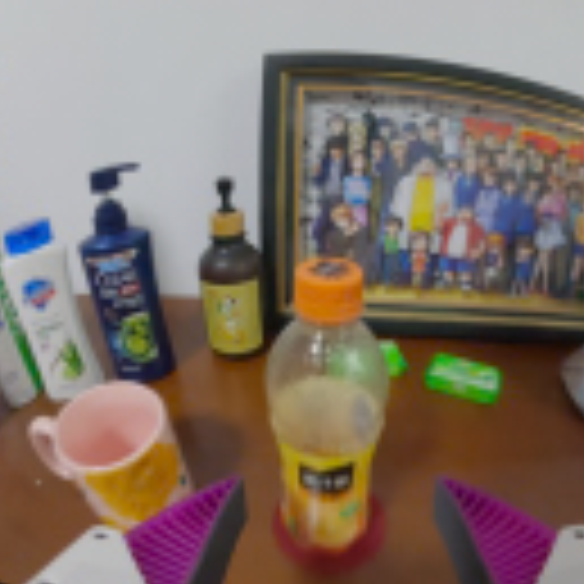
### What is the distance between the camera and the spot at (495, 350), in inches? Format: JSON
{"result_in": 18.6}

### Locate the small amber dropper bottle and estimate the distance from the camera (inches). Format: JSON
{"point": [233, 282], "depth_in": 16.5}

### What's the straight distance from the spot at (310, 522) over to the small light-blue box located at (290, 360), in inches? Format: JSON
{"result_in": null}

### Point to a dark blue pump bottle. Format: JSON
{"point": [124, 287]}

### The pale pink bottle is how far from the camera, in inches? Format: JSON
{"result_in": null}

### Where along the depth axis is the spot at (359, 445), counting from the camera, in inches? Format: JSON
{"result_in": 7.3}

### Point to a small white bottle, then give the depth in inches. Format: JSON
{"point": [38, 305], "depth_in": 14.0}

